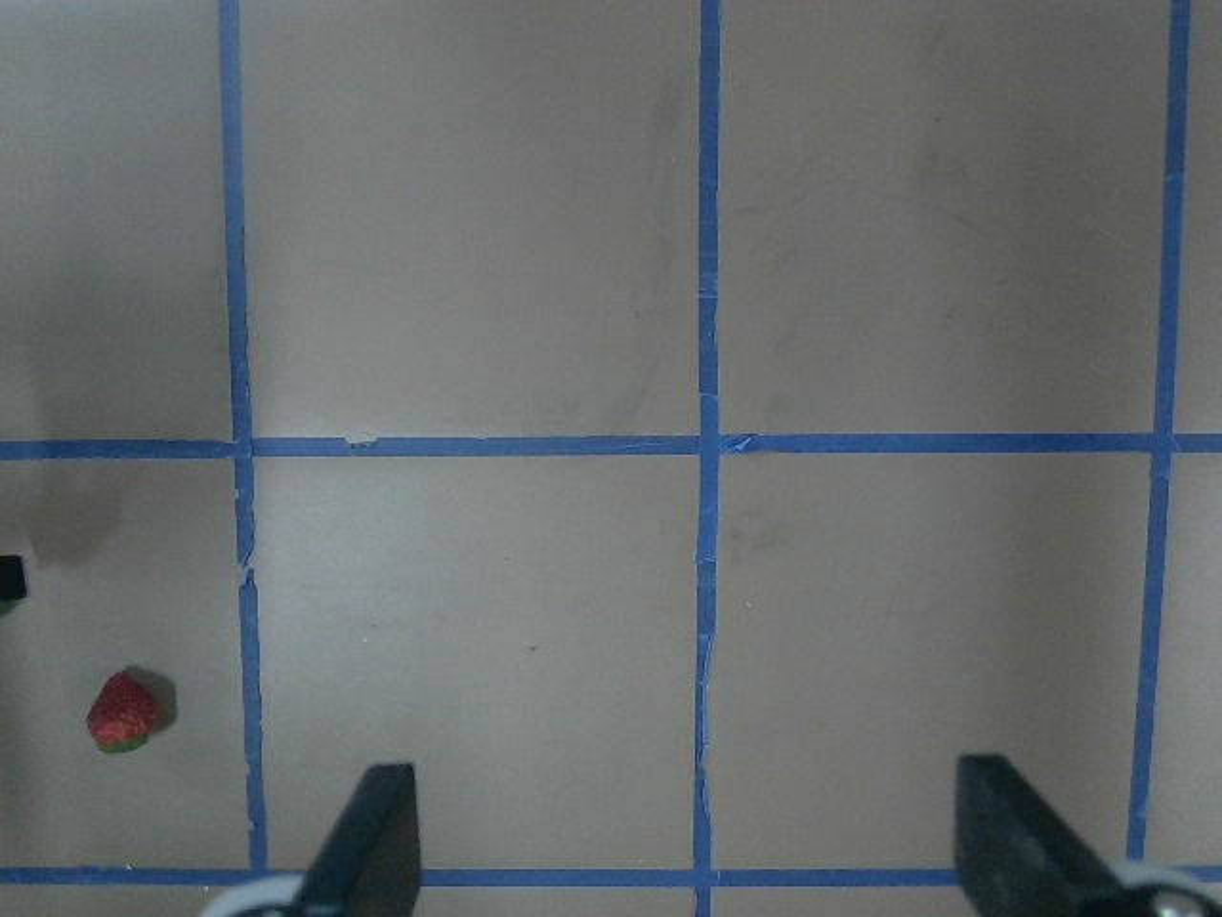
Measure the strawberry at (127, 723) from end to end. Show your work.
Real span ≈ 3.2 cm
Edges: (100, 696), (145, 741)
Span in the image = √((145 − 100)² + (741 − 696)²) = 64 px
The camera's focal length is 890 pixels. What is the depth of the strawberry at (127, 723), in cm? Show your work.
Distance from the camera = focal length × real span / span in the image = 890 × 3.2 / 64 = 44.5 cm
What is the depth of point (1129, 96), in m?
0.44
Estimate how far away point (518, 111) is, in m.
0.45
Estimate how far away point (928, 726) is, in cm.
47.3
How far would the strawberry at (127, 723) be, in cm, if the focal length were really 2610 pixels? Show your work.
Distance from the camera = focal length × real span / span in the image = 2610 × 3.2 / 64 = 130.5 cm
